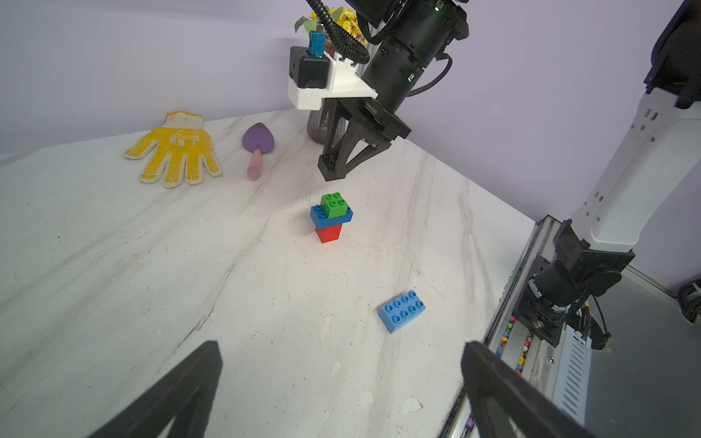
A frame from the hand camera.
Which is farther from the spot the photo was taken from, the spot at pixel (478, 380) or the spot at pixel (469, 104)? the spot at pixel (469, 104)
Camera-to-spot at pixel (182, 262) range? 0.344m
Which one is closer up, the spot at pixel (86, 69) or the spot at pixel (63, 387)? the spot at pixel (63, 387)
please estimate depth for the spot at pixel (561, 213) 0.672m
